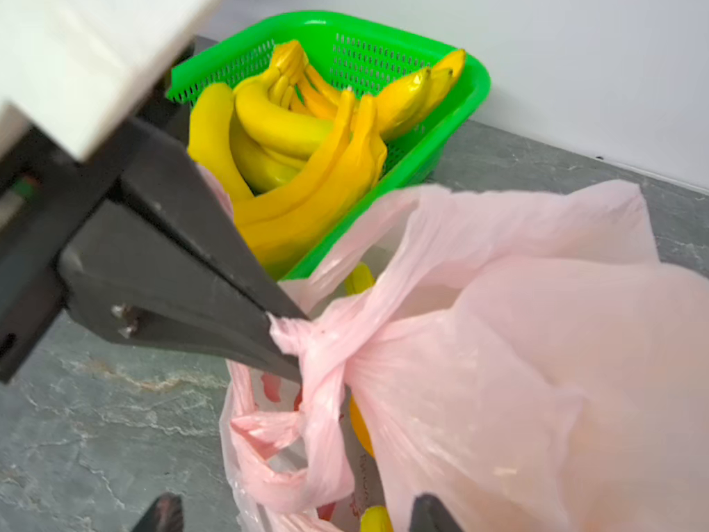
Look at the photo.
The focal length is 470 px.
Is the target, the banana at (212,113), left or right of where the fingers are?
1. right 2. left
2
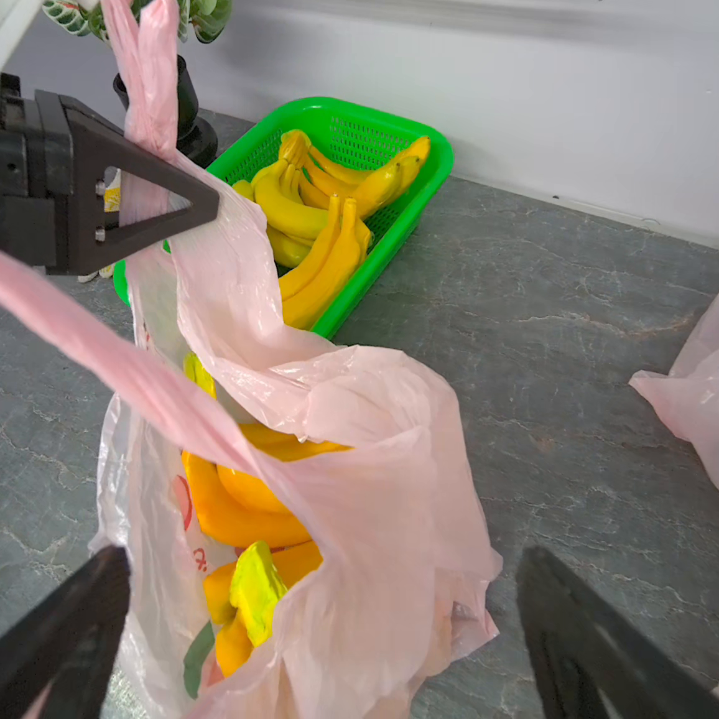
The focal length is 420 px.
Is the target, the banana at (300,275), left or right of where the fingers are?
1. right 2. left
2
